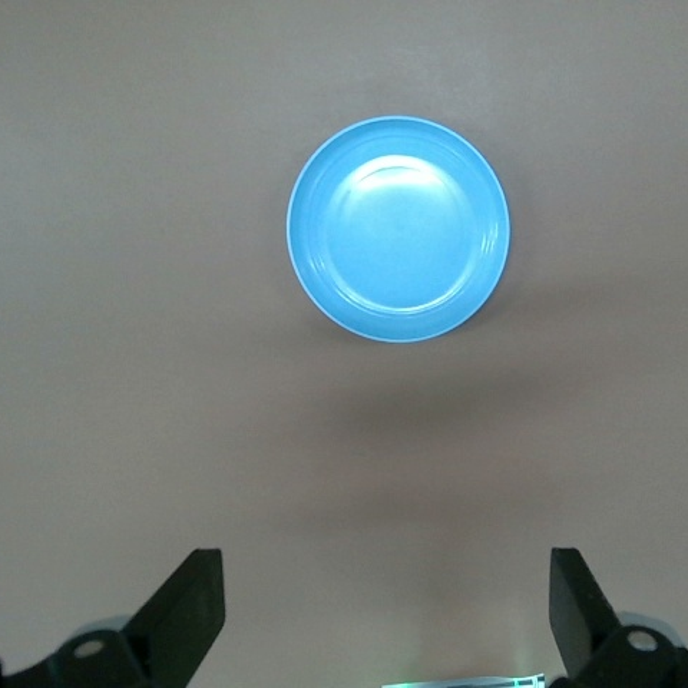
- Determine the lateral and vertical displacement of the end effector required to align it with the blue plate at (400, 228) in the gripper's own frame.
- left: 1.1 centimeters and up: 14.3 centimeters
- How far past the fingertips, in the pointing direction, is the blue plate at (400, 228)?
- approximately 35.8 centimeters
